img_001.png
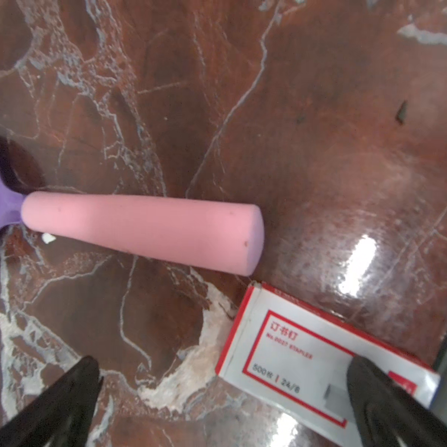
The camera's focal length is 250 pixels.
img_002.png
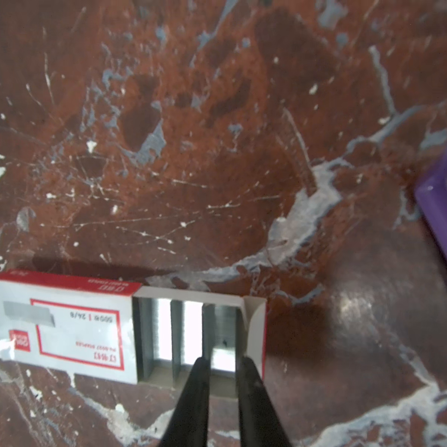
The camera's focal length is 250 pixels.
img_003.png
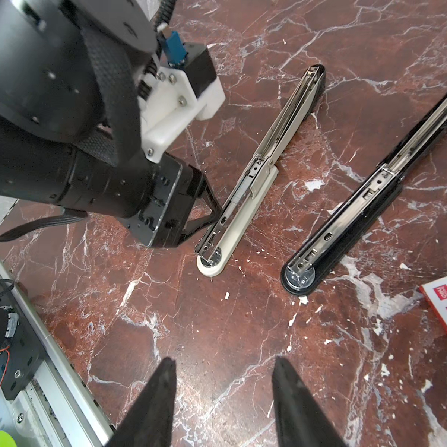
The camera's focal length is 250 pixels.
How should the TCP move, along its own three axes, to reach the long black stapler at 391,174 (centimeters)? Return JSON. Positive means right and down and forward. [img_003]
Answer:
{"right_cm": 16.9, "down_cm": -1.9, "forward_cm": 17.6}
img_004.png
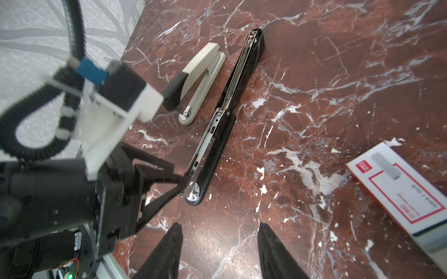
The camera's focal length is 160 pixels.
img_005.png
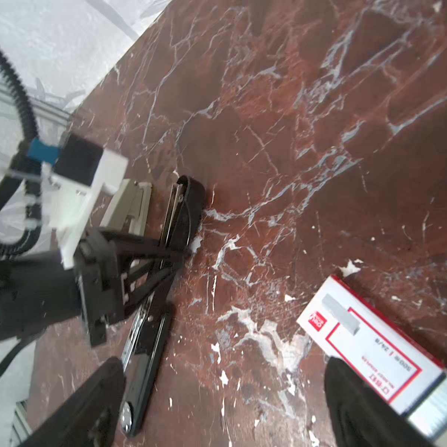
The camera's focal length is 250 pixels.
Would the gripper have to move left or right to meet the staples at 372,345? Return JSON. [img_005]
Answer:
{"value": "right"}
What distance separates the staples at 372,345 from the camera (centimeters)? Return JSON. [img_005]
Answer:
{"value_cm": 14.7}
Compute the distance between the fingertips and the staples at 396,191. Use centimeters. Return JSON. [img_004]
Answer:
{"value_cm": 17.5}
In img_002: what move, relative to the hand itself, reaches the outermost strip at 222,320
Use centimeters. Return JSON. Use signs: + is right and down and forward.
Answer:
{"right_cm": 0.2, "down_cm": -1.1, "forward_cm": 1.1}
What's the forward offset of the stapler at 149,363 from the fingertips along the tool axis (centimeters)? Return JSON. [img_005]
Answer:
{"value_cm": 12.6}
